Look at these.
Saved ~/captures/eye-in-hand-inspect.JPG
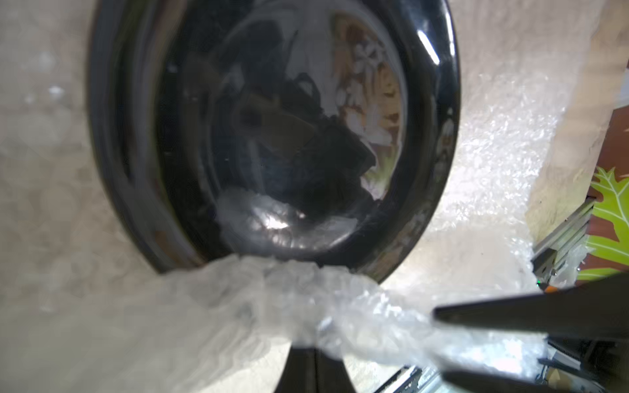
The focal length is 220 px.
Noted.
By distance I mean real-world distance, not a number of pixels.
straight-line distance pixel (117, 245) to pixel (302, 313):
7.3 centimetres
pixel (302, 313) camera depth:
9.1 centimetres
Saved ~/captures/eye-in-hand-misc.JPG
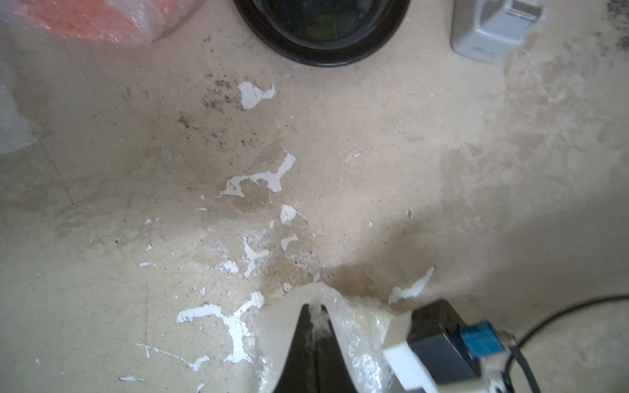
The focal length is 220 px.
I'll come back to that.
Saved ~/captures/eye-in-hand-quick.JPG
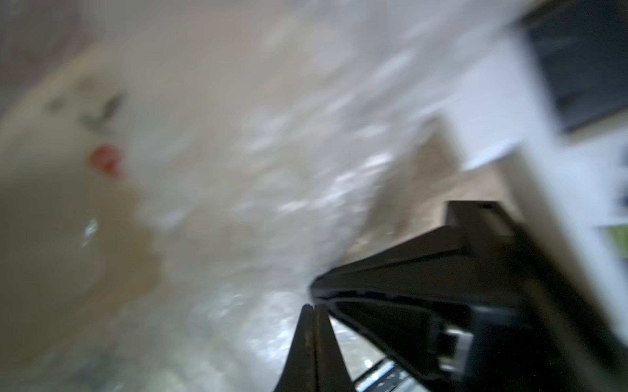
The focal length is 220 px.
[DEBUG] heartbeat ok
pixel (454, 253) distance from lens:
9.3 centimetres
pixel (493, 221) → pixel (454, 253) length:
3.1 centimetres
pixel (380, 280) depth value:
9.8 centimetres
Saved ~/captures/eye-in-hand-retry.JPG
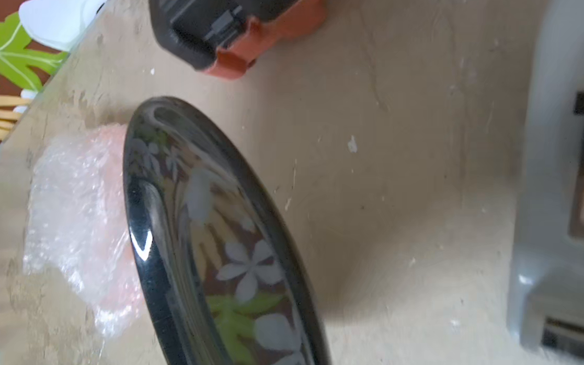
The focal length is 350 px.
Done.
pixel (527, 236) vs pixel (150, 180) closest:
pixel (527, 236)
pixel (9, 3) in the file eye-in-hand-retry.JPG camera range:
41.7 centimetres
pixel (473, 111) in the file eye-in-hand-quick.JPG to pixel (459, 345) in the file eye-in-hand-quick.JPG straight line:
7.9 centimetres
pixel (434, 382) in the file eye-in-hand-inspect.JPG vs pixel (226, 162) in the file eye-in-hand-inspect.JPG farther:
pixel (434, 382) in the file eye-in-hand-inspect.JPG
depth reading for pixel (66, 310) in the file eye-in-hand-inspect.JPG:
7.5 centimetres
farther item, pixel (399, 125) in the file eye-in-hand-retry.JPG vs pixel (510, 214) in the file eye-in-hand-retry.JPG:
pixel (399, 125) in the file eye-in-hand-retry.JPG
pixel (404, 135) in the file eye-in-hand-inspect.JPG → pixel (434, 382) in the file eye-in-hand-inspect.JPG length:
27.2 centimetres
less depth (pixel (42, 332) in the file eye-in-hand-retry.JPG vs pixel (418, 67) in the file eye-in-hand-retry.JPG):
pixel (418, 67) in the file eye-in-hand-retry.JPG
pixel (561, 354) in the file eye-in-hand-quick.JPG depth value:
6.0 centimetres
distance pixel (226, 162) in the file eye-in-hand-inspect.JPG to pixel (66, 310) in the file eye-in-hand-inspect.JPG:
7.2 centimetres
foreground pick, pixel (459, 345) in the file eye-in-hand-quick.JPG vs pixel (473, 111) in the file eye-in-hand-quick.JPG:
pixel (473, 111) in the file eye-in-hand-quick.JPG
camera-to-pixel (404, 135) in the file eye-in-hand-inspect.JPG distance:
11.4 centimetres
